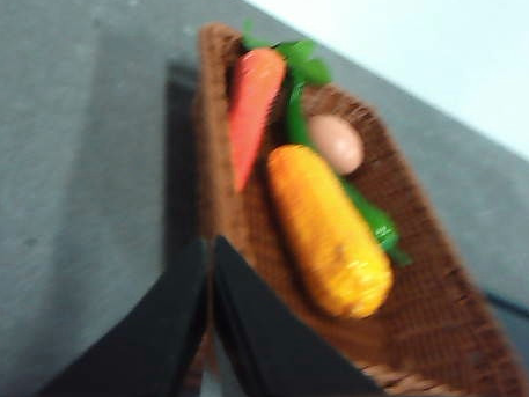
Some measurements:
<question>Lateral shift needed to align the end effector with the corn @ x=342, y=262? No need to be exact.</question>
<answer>0.07 m to the right</answer>
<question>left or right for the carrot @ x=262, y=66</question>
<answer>Right</answer>
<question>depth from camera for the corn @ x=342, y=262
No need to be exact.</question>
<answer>Around 0.30 m</answer>
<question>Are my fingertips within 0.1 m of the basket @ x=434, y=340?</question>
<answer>No</answer>
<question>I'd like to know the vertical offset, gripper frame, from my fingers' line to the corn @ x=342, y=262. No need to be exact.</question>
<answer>0.10 m down</answer>
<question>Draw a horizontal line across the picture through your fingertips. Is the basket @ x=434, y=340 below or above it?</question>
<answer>Below</answer>
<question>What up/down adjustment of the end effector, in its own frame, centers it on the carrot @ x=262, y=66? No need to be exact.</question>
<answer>0.03 m down</answer>
